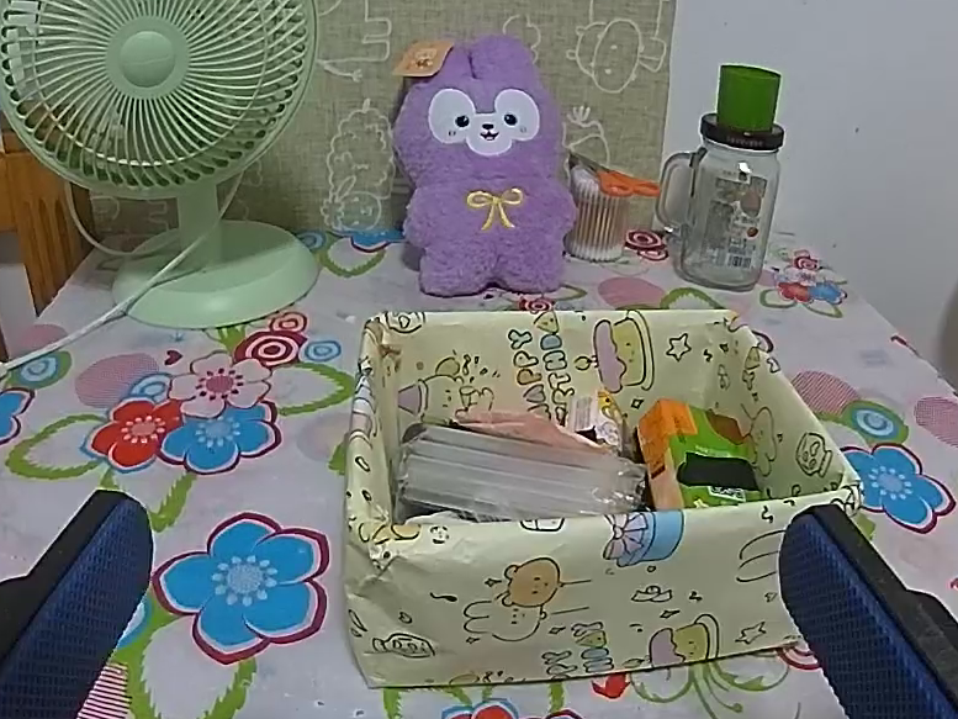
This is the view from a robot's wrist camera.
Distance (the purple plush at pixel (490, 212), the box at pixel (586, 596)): 15 in
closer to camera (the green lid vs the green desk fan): the green desk fan
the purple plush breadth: 5 in
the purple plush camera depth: 23 in
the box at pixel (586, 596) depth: 10 in
